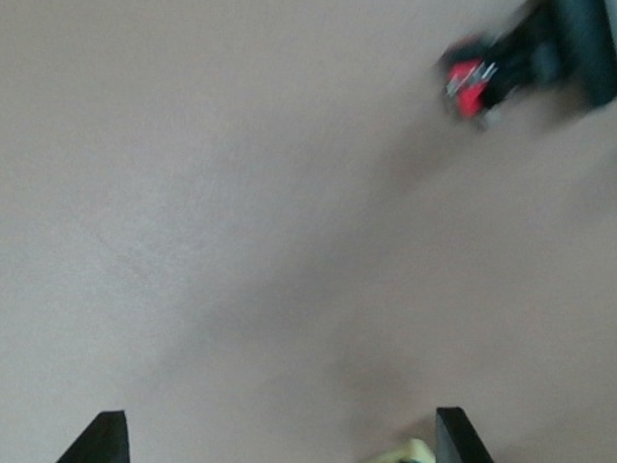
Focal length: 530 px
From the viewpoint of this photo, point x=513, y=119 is 218 mm away.
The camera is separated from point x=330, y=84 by 229 mm.
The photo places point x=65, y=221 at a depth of 285 mm.
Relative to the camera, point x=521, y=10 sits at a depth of 203 mm.
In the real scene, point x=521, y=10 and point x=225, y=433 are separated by 273 mm, point to point.
